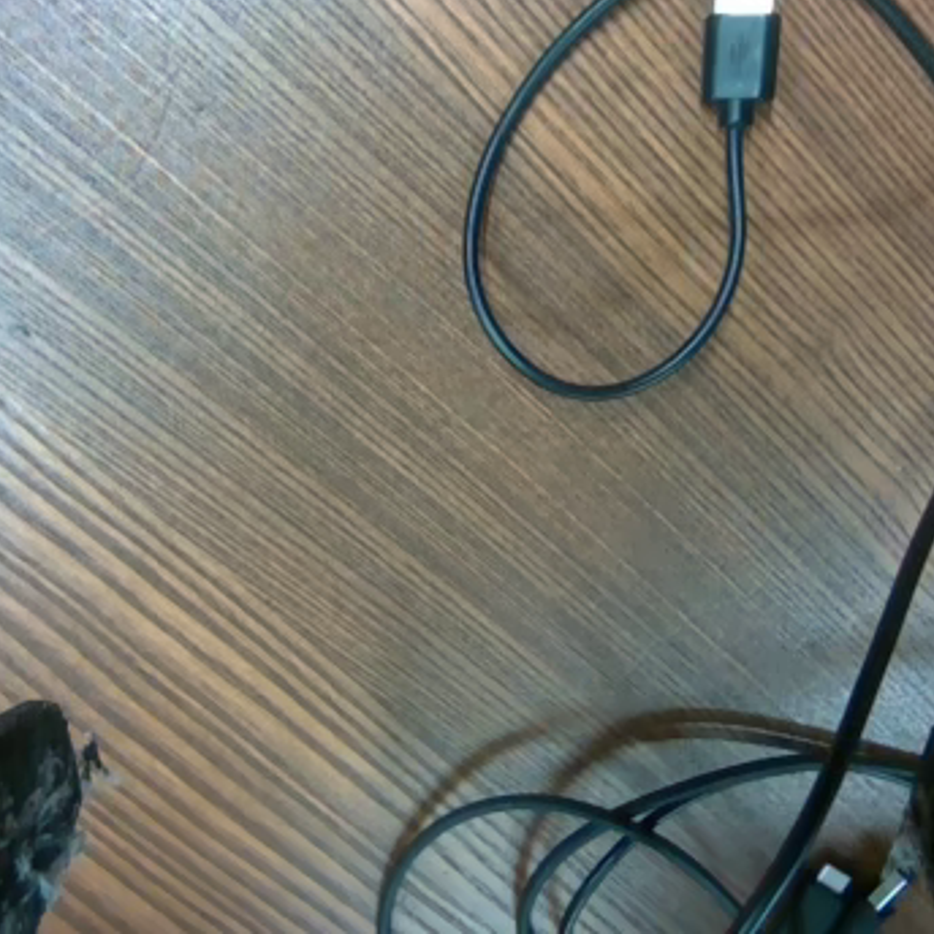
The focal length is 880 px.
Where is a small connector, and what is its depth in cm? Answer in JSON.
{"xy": [742, 25], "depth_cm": 18.2}
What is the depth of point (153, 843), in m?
0.241
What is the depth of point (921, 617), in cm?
23.3
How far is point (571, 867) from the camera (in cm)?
25.1
